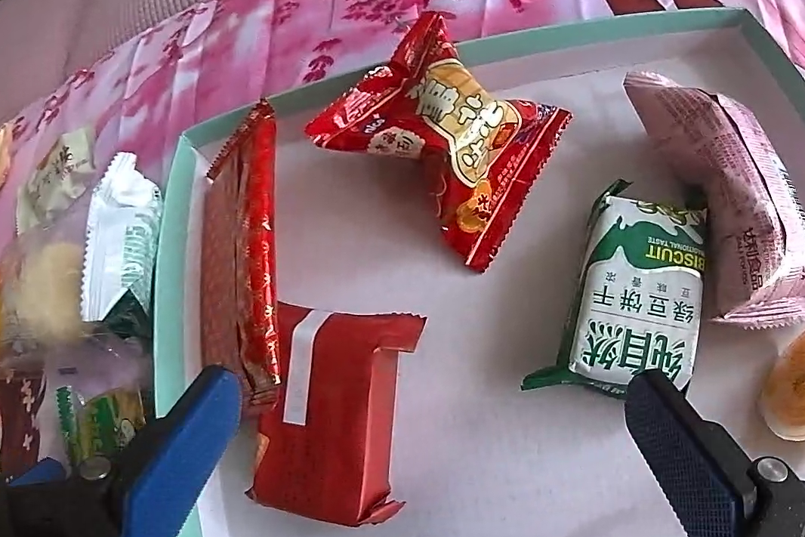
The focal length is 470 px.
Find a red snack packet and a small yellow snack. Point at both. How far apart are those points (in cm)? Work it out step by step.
Red snack packet: pixel (418, 108), depth ≈ 15.2 cm
Small yellow snack: pixel (800, 381), depth ≈ 11.6 cm
Difference across the image ≈ 16.1 cm
Depth difference = 15.2 − 11.6 = 3.6 cm
Distance = √(difference across the image² + depth difference²) = √(16.1² + 3.6²) = 16.5 cm
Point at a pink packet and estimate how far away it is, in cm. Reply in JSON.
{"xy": [766, 261], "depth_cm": 11.6}
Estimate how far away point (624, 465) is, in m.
0.135
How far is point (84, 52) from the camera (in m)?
0.357
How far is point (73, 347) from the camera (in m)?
0.178
